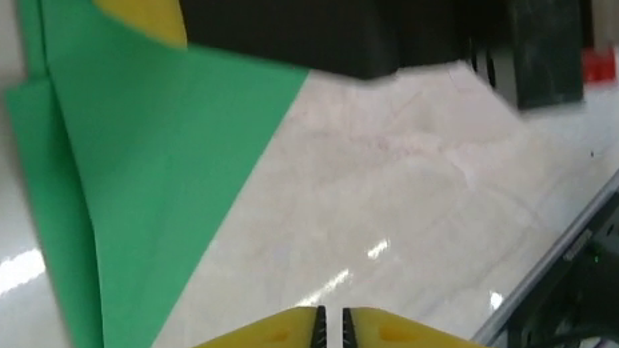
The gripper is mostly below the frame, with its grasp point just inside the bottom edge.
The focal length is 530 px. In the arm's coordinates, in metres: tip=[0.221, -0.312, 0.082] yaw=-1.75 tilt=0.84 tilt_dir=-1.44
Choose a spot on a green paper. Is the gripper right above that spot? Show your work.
Green paper: at (51, 176)
Going straight down, the gripper lands at: (147, 231)
Gap right in the picture ≈ -0.022 m
Gap up in the picture ≈ 0.019 m
Picture right, in the arm's axes = (cos(yaw), sin(yaw)) = (cos(-1.75), sin(-1.75)) = (-0.178, -0.984)
Picture up, in the arm's axes = (-sin(yaw), cos(yaw)) = (0.984, -0.178)
Move = gap right × picture right + gap up × picture up = -0.022 × (-0.178, -0.984) + 0.019 × (0.984, -0.178) = (0.023, 0.018) m
Goal = tip + move = (0.221, -0.312) + (0.023, 0.018) = (0.244, -0.294) m
Length of the move = √(0.023² + 0.018²) = 0.029 m
Lined up (within 0.02 m)? 0.029 ≥ 0.02, so no
